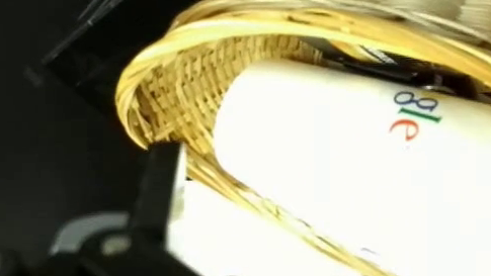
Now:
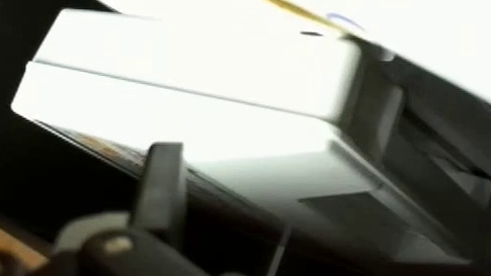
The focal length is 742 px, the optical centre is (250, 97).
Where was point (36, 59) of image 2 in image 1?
out of view
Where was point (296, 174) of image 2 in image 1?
out of view
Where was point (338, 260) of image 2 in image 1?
out of view
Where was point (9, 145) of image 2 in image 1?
out of view
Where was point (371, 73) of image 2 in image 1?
out of view
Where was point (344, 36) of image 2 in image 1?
out of view
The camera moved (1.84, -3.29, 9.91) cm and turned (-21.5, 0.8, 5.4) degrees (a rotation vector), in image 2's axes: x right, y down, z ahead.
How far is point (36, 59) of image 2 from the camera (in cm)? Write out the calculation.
Match in image 1: out of view, so can't triangulate
Depth: about 37.5 cm
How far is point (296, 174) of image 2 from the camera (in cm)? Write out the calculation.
Match in image 1: out of view, so can't triangulate
Depth: about 30.5 cm
